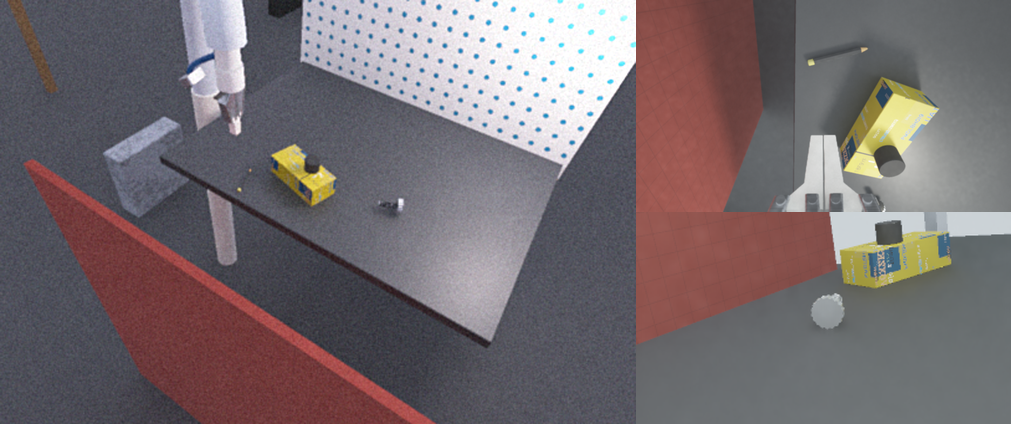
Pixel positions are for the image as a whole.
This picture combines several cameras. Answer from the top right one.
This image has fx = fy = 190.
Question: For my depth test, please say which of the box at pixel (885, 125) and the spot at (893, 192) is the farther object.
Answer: spot at (893, 192)

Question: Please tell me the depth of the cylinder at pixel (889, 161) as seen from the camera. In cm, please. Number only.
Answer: 29.3

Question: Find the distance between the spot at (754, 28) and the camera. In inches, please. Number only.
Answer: 43.1

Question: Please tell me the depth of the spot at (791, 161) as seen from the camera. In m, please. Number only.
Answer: 1.742

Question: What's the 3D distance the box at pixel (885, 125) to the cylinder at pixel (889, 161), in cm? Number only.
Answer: 5.6

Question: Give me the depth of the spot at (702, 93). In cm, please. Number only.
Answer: 57.8

